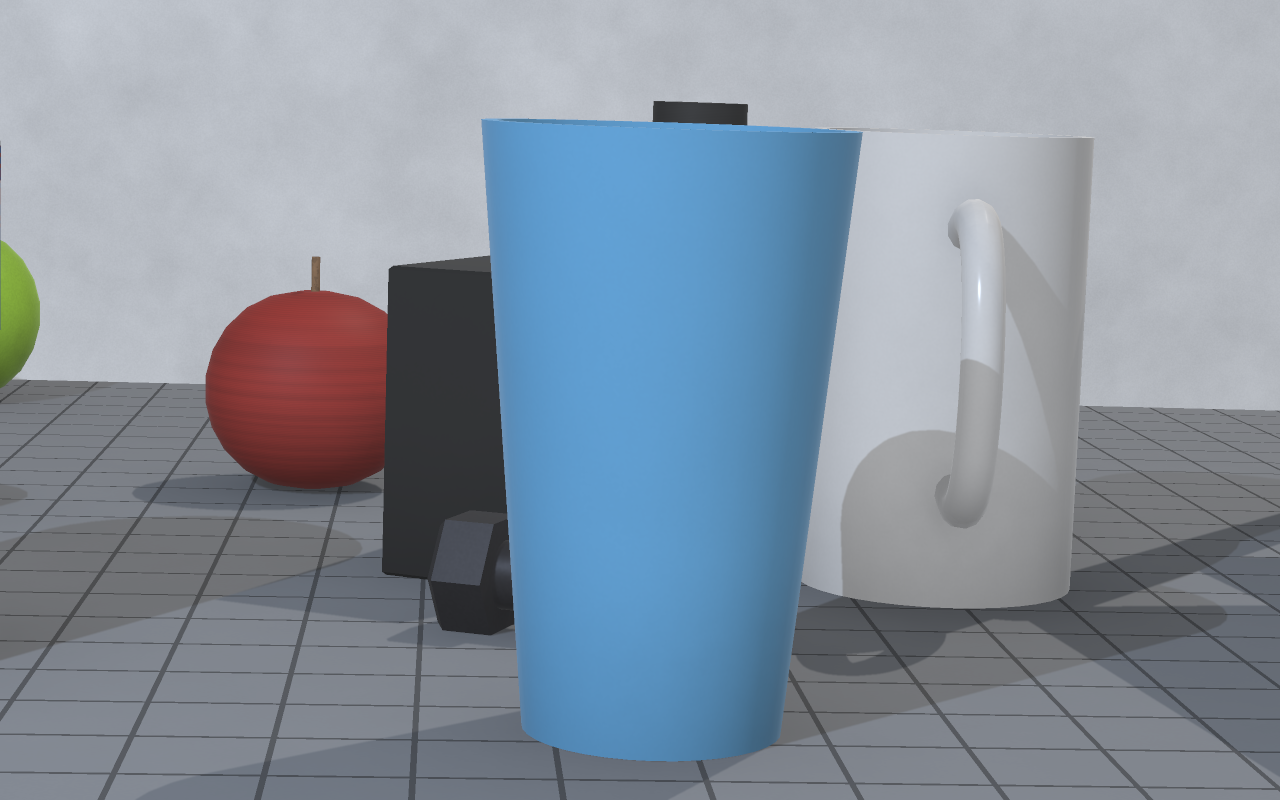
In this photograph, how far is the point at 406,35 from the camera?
119.5cm

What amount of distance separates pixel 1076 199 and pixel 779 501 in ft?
0.602

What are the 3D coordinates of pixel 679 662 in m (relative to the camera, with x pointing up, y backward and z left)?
(-0.047, -0.467, -0.007)

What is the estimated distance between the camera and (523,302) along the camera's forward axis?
0.465 m

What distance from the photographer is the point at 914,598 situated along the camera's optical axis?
0.619m

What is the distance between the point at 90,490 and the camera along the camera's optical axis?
0.747 m

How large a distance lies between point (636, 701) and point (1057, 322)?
19.7 cm

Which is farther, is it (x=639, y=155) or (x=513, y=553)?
(x=513, y=553)

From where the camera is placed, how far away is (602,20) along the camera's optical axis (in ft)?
3.940

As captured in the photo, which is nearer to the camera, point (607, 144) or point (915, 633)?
point (607, 144)

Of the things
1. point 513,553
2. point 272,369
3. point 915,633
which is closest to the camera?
point 513,553

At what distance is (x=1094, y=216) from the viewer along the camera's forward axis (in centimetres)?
122.9

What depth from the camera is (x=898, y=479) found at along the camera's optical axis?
617mm

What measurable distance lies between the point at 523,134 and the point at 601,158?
0.017 metres

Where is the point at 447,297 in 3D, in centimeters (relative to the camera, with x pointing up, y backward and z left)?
(2.5, -62.1, 4.6)

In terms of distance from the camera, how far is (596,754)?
1.549ft

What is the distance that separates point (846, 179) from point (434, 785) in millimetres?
131
